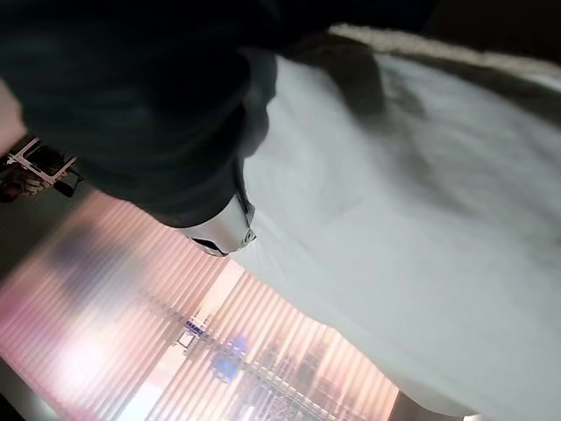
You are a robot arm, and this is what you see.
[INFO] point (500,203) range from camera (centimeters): 7
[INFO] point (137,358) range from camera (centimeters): 141
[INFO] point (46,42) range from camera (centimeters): 6
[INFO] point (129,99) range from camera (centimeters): 7
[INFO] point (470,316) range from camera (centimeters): 9
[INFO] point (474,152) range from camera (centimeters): 8
